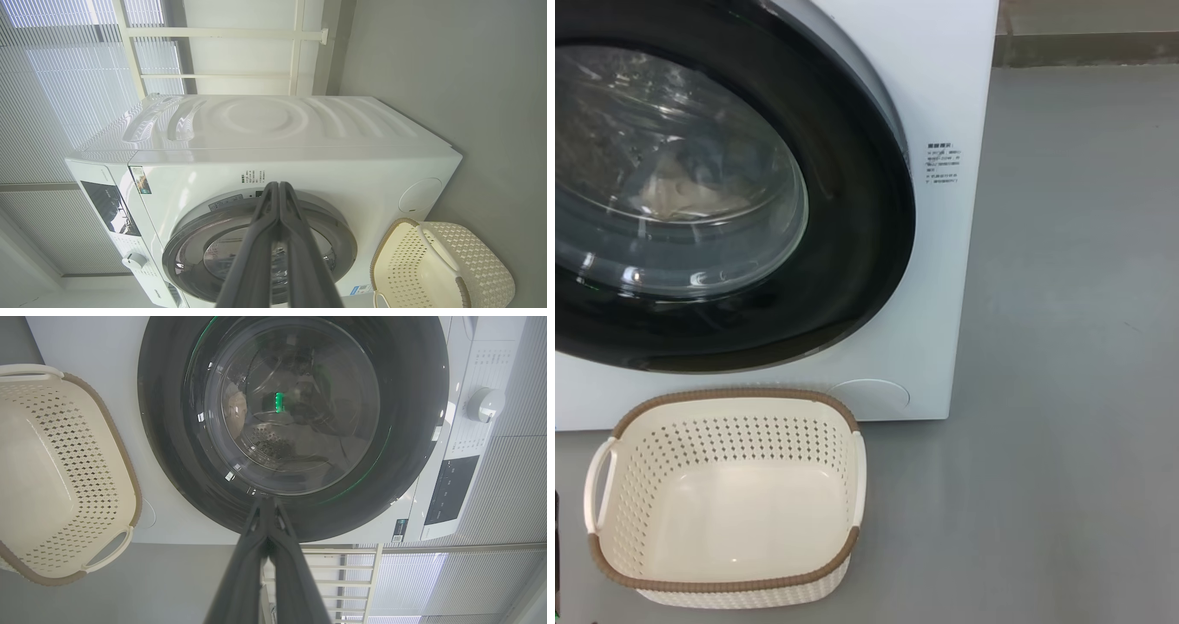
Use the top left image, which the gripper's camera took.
Need depth of the surface at (x=227, y=177) from the camera. Answer: About 41.5 cm from the camera.
does the machine at (x=278, y=128) sit further than 80 cm away from the lens
Write 1 for yes and 0 for no. Answer: 0
In this picture, how far from the camera is the surface at (x=421, y=120)? Answer: It's about 58.9 cm away.
From the surface at (x=380, y=144), how far is the machine at (x=278, y=128)? Answer: It's about 24.1 cm.
So how far is the surface at (x=421, y=120) from the surface at (x=160, y=77)? Answer: About 131.5 cm apart.
Tell me how far into the scene the surface at (x=414, y=17) sits, measured from the camera. Answer: The depth is 59.6 cm.
If you stretched a string from the surface at (x=414, y=17) straight to the surface at (x=469, y=180), how long would it be? Answer: Straight line: 49.6 cm.
